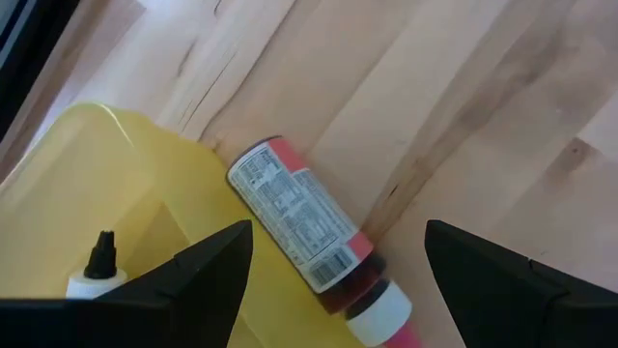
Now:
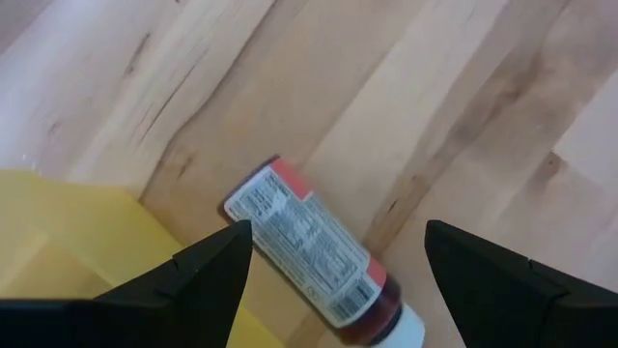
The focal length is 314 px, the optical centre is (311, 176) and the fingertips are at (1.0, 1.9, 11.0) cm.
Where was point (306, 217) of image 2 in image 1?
[293, 188]
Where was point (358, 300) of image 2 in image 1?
[335, 267]
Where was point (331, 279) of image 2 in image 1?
[310, 245]
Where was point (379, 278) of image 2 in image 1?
[362, 251]
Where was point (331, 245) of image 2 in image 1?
[314, 215]
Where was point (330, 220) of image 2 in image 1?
[318, 194]
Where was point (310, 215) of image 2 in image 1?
[298, 187]
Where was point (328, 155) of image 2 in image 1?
[333, 141]
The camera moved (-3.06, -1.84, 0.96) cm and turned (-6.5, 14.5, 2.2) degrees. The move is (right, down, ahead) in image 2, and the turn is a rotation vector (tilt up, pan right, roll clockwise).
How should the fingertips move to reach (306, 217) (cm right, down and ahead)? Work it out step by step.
In image 1: (293, 188)
Lens distortion: small
Corrected for the turn = (293, 188) rotated by (6.5, -14.5, -2.2) degrees = (210, 154)
Disparity in x = 210 − 306 = -96 px
Pixels from centre = 210 − 311 = -101 px
Depth = (focal length × move right − pixels from centre × move ahead) ÷ disparity = (314 × (-3.06) − (-101) × 0.96) ÷ (-96) = (-960.84 − (-96.96)) ÷ (-96) = -863.88 ÷ (-96) = 9.0 cm
Right of the camera = (x − centre x) × depth ÷ focal length = (306 − 311) × 9.0 ÷ 314 = -0.1 cm
Down from the camera = (y − centre y) × depth ÷ focal length = (217 − 176) × 9.0 ÷ 314 = 1.2 cm
From the fingertips = (right, down, depth) − fingertips = (-0.1, 1.2, 9.0) − (1.0, 1.9, 11.0) = (-1.1, -0.7, -2.0) cm
If I closed now, would that point be between the fingertips? maybe
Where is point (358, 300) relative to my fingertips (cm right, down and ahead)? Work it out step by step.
In image 1: (335, 267)
Lens distortion: small
Corrected for the turn = (335, 267) rotated by (6.5, -14.5, -2.2) degrees = (258, 231)
Disparity in x = 258 − 358 = -100 px
Pixels from centre = 258 − 311 = -53 px
Depth = (focal length × move right − pixels from centre × move ahead) ÷ disparity = (314 × (-3.06) − (-53) × 0.96) ÷ (-100) = (-960.84 − (-50.88)) ÷ (-100) = -909.96 ÷ (-100) = 9.1 cm
Right of the camera = (x − centre x) × depth ÷ focal length = (358 − 311) × 9.1 ÷ 314 = 1.4 cm
Down from the camera = (y − centre y) × depth ÷ focal length = (300 − 176) × 9.1 ÷ 314 = 3.6 cm
From the fingertips = (right, down, depth) − fingertips = (1.4, 3.6, 9.1) − (1.0, 1.9, 11.0) = (0.4, 1.7, -1.9) cm
If I closed now, would that point be between the fingertips? yes
